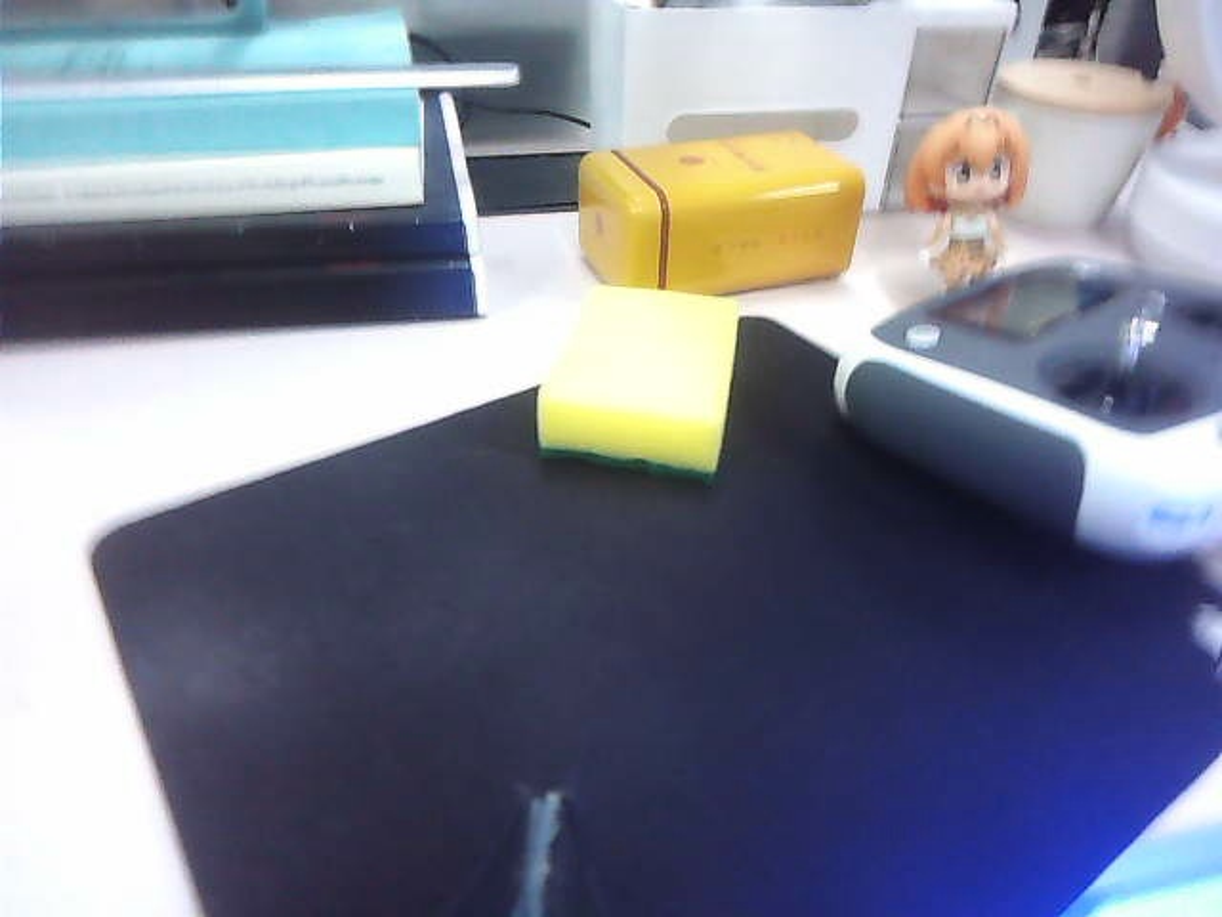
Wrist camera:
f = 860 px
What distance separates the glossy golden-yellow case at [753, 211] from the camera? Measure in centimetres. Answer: 44.3
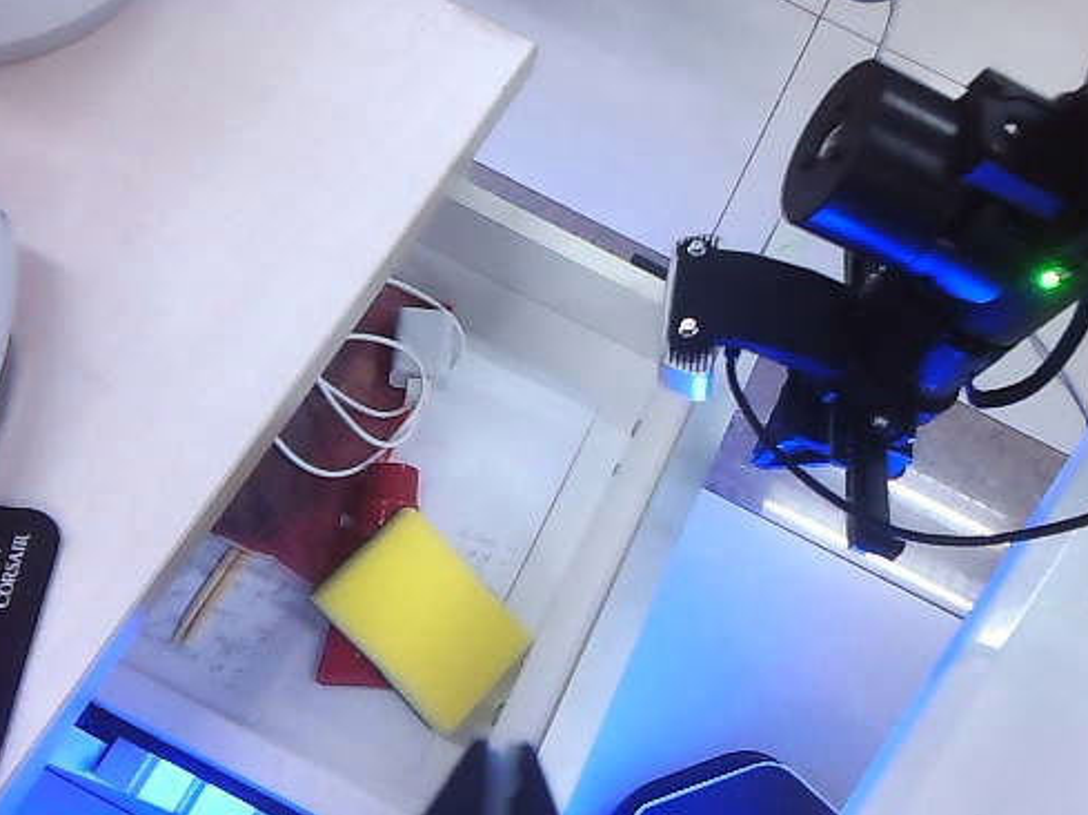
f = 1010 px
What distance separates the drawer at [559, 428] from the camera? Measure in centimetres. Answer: 65.6
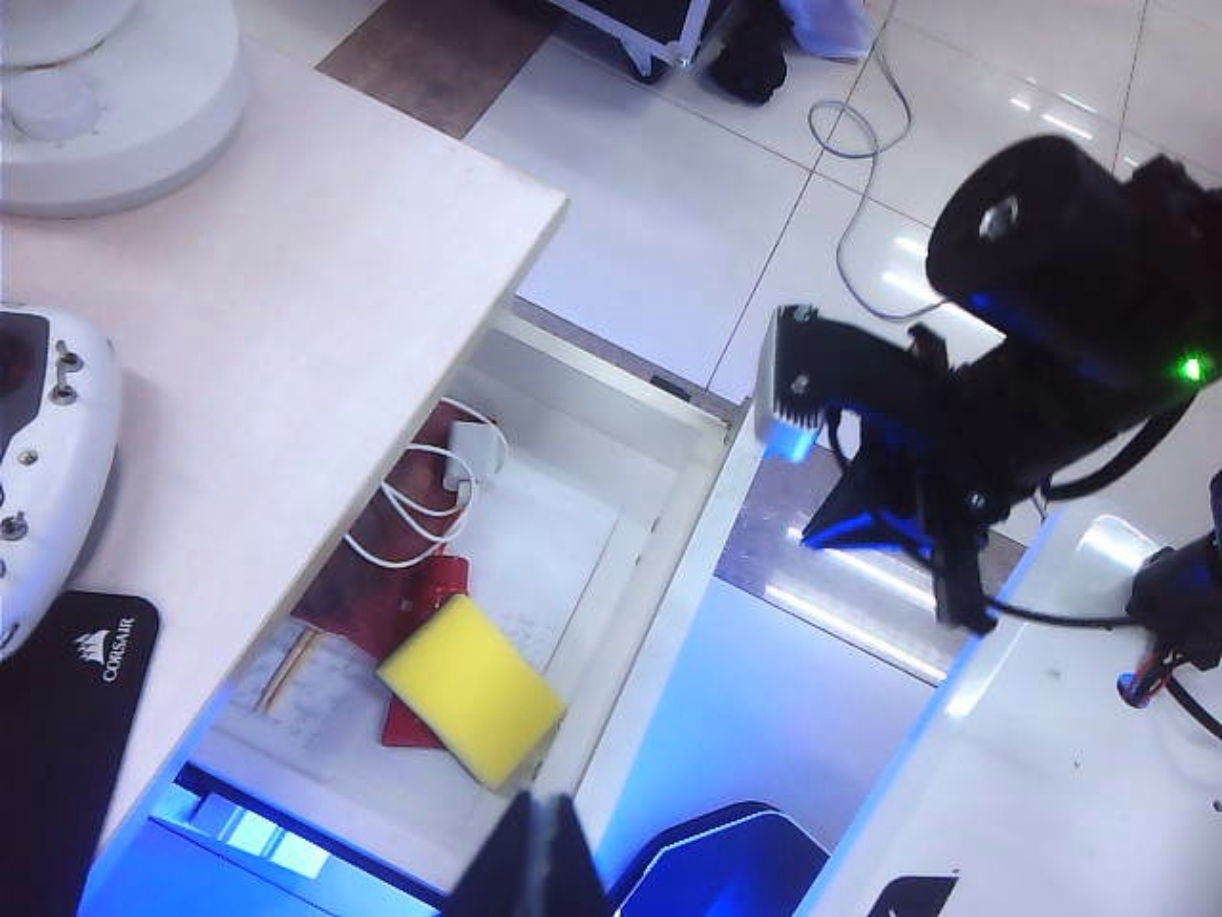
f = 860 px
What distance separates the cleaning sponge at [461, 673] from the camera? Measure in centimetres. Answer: 53.7
